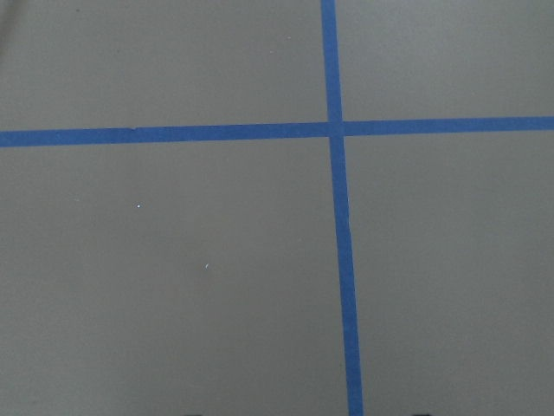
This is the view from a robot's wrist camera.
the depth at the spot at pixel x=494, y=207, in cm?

About 28.3 cm.

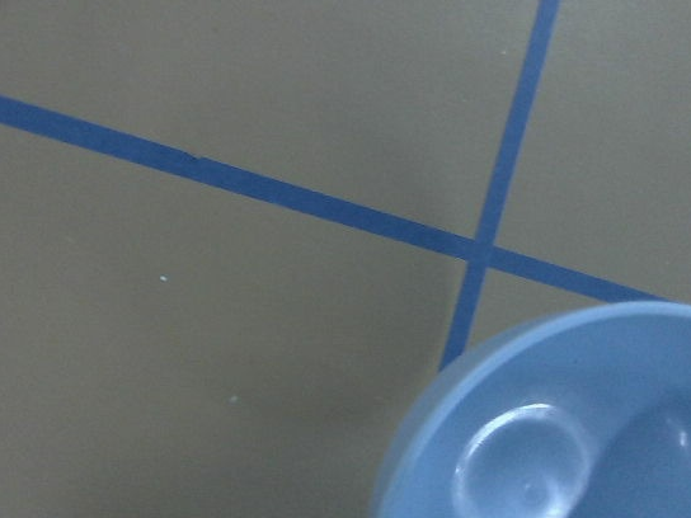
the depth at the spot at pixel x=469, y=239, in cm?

About 27.0 cm.

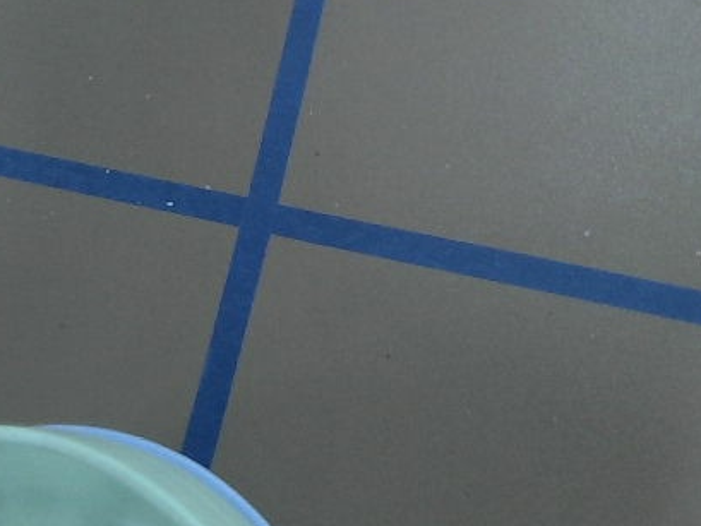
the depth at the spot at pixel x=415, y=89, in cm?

About 25.6 cm.

